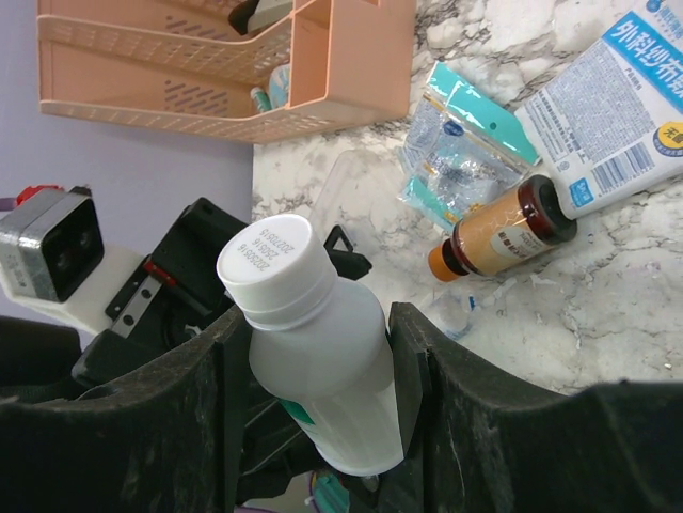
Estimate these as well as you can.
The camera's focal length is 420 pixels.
The breadth of the white bottle at (321, 353) is about 4.3 centimeters.
For the brown bottle at (523, 223), the width is 4.1 centimeters.
The length of the brown bottle at (523, 223) is about 9.9 centimeters.
Comparing the brown bottle at (523, 223) and the white bottle at (321, 353), the smaller distance from the camera belongs to the white bottle.
